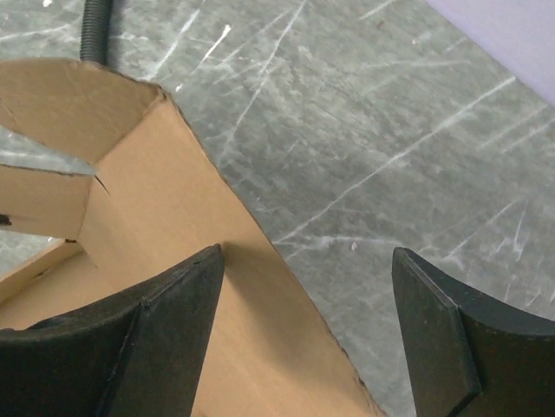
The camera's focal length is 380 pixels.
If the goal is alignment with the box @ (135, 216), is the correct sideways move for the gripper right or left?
left
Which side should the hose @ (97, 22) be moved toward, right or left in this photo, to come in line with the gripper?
right
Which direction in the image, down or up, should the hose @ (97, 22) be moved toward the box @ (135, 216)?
down
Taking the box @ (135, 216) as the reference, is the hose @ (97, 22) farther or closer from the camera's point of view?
farther
